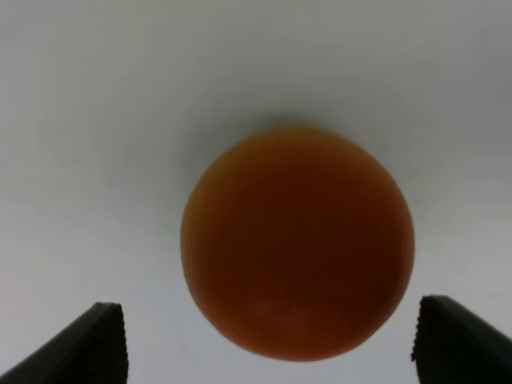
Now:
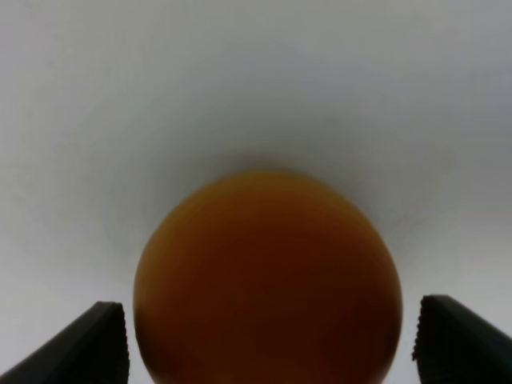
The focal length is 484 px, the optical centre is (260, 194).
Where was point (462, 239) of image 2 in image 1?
[472, 189]
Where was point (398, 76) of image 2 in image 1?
[411, 39]
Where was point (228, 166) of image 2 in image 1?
[259, 126]
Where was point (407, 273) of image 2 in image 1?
[422, 221]
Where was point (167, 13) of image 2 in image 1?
out of view
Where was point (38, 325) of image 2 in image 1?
[94, 274]
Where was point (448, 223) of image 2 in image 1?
[459, 174]
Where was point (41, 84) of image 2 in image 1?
[97, 56]
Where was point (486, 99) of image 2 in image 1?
[491, 58]
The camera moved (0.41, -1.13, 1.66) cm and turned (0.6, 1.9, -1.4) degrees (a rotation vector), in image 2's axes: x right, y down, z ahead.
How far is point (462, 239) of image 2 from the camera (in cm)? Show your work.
In image 1: (472, 189)
Lens distortion: small
With the camera's turn undone = (472, 189) rotated by (-0.6, -1.9, 1.4) degrees = (453, 199)
Disparity in y = 199 - 239 = -40 px
Pixels from centre = 199 - 194 = 5 px
Depth = (focal length * move down - pixels from centre * move ahead) / disparity = (484 * (-1.13) - 5 * 1.66) / (-40) = (-546.92 - 8.3) / (-40) = -555.22 / (-40) = 13.9 cm
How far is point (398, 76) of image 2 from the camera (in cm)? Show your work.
In image 1: (411, 39)
Lens distortion: small
With the camera's turn undone = (411, 39) rotated by (-0.6, -1.9, 1.4) degrees = (397, 50)
Disparity in y = 50 - 76 = -26 px
Pixels from centre = 50 - 194 = -144 px
Depth = (focal length * move down - pixels from centre * move ahead) / disparity = (484 * (-1.13) - (-144) * 1.66) / (-26) = (-546.92 - (-239.04)) / (-26) = -307.88 / (-26) = 11.8 cm
